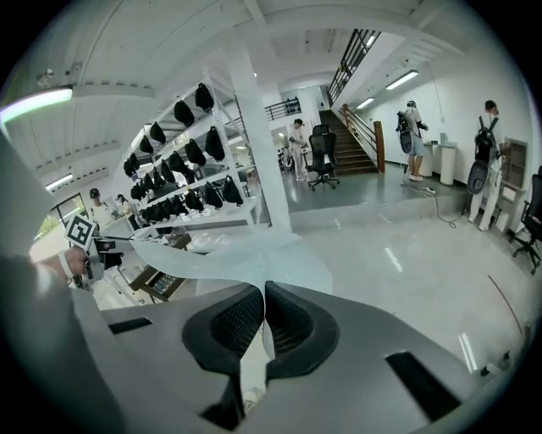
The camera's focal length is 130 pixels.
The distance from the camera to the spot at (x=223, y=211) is 142.2 cm.
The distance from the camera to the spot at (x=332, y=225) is 165.9 cm.
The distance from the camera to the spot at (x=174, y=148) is 100.7 cm.
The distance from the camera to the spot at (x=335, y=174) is 300.3 cm.
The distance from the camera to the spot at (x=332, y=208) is 156.1 cm.
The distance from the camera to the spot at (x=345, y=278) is 97.8 cm.
